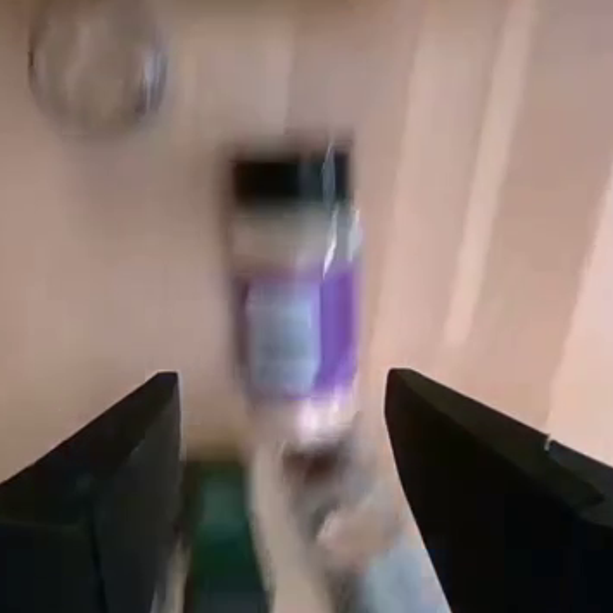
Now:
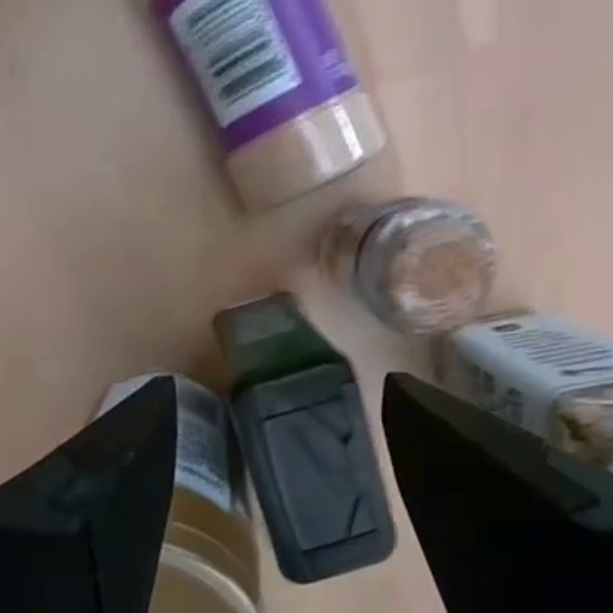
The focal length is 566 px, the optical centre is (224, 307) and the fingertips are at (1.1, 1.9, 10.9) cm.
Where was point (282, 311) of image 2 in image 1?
[236, 509]
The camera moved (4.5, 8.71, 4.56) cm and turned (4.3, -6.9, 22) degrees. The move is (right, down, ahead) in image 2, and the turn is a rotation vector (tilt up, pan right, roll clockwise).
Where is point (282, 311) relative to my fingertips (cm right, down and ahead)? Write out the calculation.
Match in image 1: (236, 509)
Lens distortion: small
With the camera's turn undone = (236, 509) rotated by (-4.3, 6.9, -22) degrees = (392, 528)
Parallax in y = 528 - 311 = 217 px
Pixels from centre = 528 - 307 = 221 px
Depth = (focal length * move down - pixels from centre * move ahead) / parallax = (566 * 8.71 - 221 * 4.56) / 217 = (4929.86 - 1007.76) / 217 = 3922.1 / 217 = 18.1 cm
Right of the camera = (x - centre x) * depth / focal length = (282 - 224) * 18.1 / 566 = 1.9 cm
Down from the camera = (y - centre y) * depth / focal length = (311 - 307) * 18.1 / 566 = 0.1 cm
Offset = (right, down, depth) - fingertips = (1.9, 0.1, 18.1) - (1.1, 1.9, 10.9) = (0.8, -1.8, 7.2) cm
Would closing now pinch that exact spot? no
